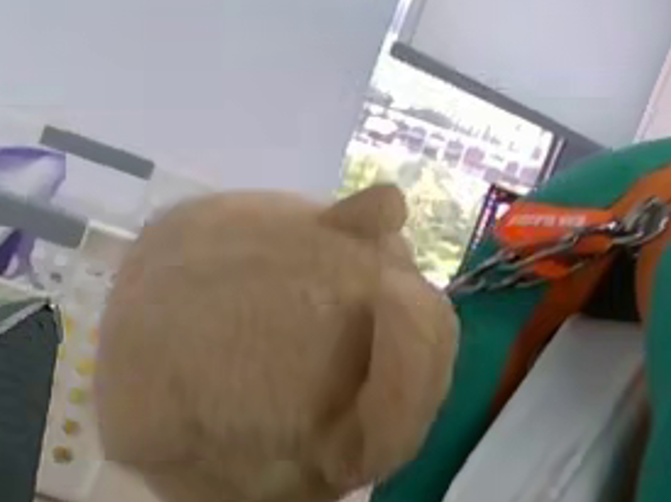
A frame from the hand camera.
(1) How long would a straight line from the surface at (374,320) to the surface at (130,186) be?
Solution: Roughly 22 inches.
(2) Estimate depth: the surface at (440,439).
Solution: Somewhere near 7 inches.
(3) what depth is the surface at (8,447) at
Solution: Depth: 3 inches.
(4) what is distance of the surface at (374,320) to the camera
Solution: Maybe 7 inches.
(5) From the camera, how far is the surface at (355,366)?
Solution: Maybe 7 inches.
